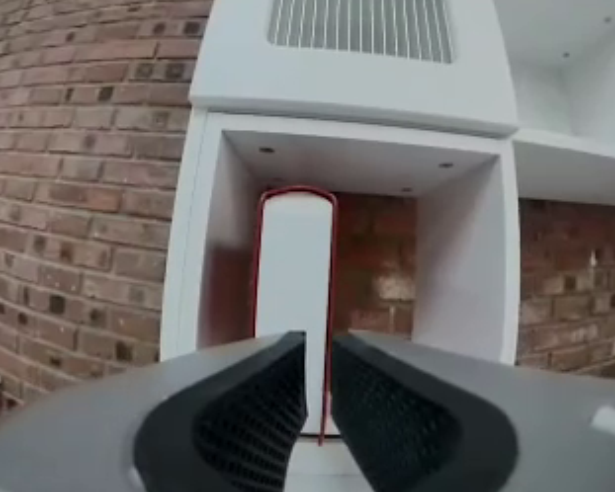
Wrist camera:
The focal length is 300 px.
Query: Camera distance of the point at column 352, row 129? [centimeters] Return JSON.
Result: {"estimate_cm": 23.6}
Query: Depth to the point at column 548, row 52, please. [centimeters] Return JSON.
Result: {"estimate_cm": 43.7}
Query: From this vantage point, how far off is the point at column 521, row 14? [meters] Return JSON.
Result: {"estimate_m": 0.363}
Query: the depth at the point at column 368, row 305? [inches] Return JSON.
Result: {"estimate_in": 21.0}
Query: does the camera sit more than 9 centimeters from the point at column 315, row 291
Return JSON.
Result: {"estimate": true}
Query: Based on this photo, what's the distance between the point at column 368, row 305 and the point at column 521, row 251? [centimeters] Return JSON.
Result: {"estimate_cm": 33.8}
